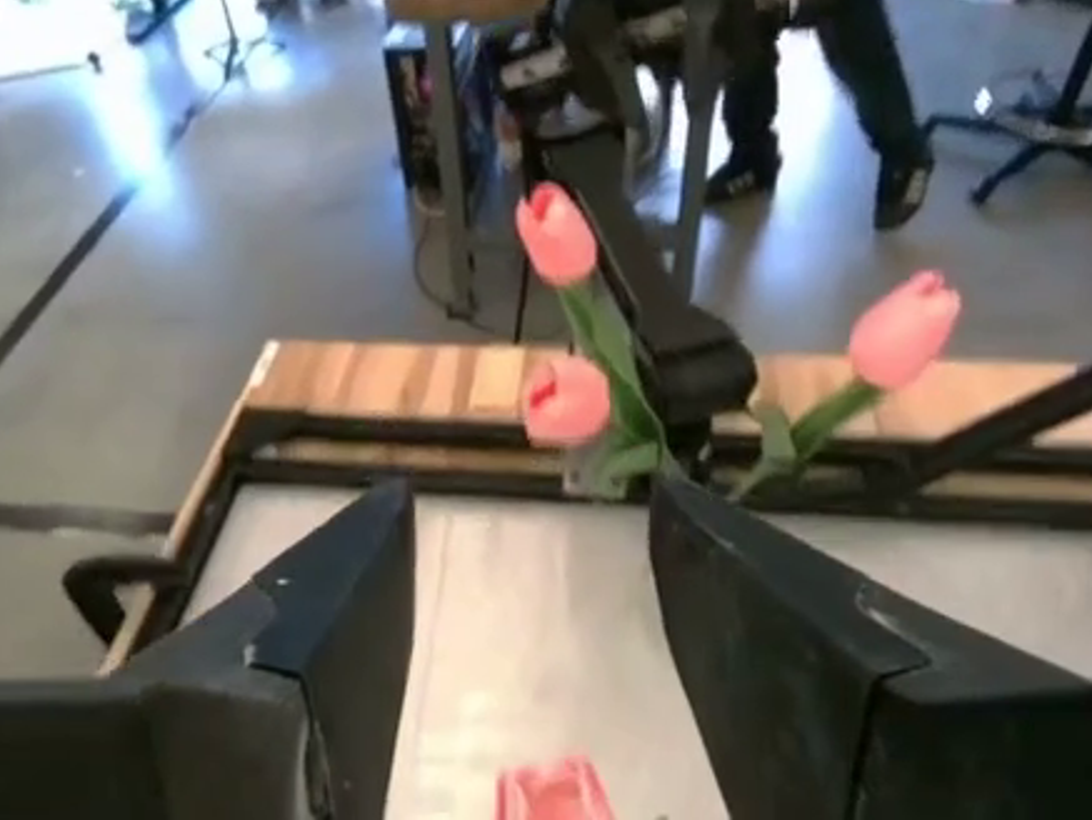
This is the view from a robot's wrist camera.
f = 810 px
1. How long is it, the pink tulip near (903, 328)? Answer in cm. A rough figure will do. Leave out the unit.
4
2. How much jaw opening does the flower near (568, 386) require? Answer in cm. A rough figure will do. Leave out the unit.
3
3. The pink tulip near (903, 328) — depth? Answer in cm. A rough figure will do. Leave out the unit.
30
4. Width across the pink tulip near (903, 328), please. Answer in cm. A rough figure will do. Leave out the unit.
3
